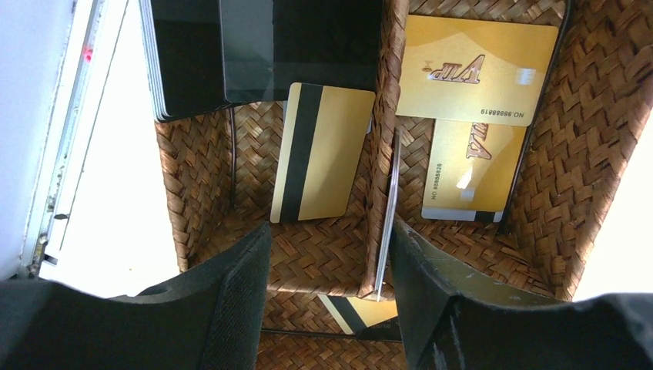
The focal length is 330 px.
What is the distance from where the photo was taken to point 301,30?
0.533 feet

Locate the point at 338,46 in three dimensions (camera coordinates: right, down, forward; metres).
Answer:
(0.003, -0.072, 0.174)

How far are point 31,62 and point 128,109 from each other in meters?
0.08

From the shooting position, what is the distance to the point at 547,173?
0.603 ft

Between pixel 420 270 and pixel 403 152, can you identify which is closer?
pixel 420 270

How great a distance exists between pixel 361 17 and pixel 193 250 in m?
0.15

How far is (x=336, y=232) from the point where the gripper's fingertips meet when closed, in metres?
0.07

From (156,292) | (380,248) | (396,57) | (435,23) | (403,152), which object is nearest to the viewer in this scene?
(156,292)

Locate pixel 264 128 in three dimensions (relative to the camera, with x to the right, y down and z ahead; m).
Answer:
(-0.043, -0.036, 0.211)

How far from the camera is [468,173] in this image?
8.36 inches

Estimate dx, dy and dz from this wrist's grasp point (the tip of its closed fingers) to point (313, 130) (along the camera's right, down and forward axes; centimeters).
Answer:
(-1.1, -5.0, 3.8)

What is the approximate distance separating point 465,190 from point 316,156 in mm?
100

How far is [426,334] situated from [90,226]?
268 millimetres

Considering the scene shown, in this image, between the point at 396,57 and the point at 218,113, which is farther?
the point at 218,113

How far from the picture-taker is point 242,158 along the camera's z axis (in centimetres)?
22.0

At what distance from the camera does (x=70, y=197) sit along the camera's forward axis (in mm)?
266

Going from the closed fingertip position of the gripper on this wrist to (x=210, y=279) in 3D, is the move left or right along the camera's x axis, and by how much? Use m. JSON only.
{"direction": "left", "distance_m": 0.030}

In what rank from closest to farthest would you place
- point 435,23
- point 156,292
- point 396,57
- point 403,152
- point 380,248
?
point 156,292 < point 396,57 < point 380,248 < point 435,23 < point 403,152

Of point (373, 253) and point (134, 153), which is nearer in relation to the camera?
point (373, 253)

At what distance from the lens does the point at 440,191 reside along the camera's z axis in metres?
0.22

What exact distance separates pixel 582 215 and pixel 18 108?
0.35m

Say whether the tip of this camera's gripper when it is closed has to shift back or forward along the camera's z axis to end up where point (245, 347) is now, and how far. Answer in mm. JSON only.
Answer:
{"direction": "back", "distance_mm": 57}

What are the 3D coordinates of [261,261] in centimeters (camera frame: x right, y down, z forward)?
(-2.4, 2.6, 11.2)

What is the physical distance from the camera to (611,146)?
136mm

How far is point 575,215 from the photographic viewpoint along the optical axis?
15.4cm

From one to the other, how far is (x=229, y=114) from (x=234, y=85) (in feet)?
0.18

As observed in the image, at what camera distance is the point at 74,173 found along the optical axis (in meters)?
0.26
